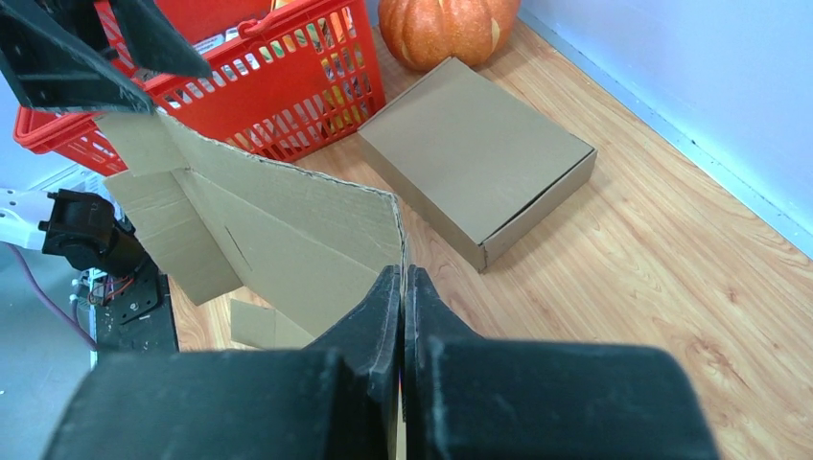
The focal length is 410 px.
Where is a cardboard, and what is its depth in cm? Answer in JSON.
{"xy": [481, 163], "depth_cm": 50.8}
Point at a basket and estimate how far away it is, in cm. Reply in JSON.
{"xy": [291, 91], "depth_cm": 54.6}
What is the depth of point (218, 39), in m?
0.697
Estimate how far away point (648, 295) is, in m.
0.449
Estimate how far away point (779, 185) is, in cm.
44.9
